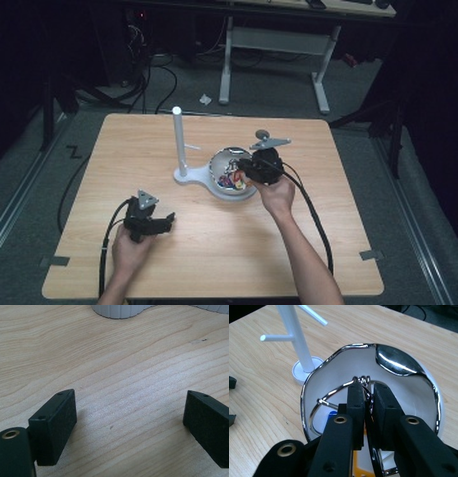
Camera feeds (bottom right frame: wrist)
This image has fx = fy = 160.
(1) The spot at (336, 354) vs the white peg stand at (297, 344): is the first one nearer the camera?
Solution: Yes.
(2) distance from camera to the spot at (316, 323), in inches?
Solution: 14.6 inches.
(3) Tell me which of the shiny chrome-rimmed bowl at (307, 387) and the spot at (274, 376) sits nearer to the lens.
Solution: The shiny chrome-rimmed bowl at (307, 387).
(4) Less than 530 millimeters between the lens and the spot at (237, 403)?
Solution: Yes.
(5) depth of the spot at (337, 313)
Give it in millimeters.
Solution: 386 millimeters.
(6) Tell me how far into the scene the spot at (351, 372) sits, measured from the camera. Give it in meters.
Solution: 0.189 meters.
